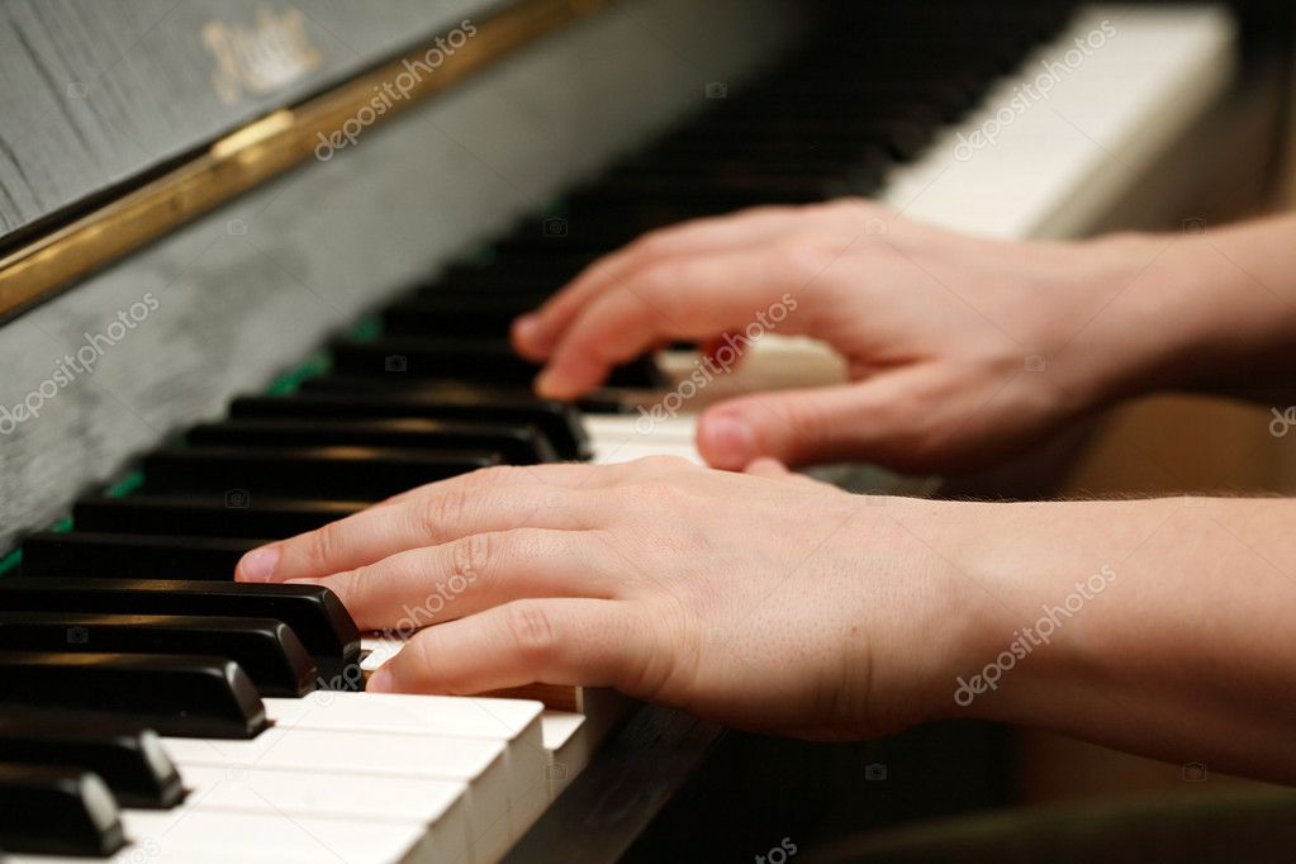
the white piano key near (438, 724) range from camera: 0.425 m.
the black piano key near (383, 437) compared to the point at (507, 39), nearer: The black piano key near (383, 437).
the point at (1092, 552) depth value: 0.449 m.
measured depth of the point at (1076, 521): 0.458 m.
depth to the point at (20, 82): 0.498 m.
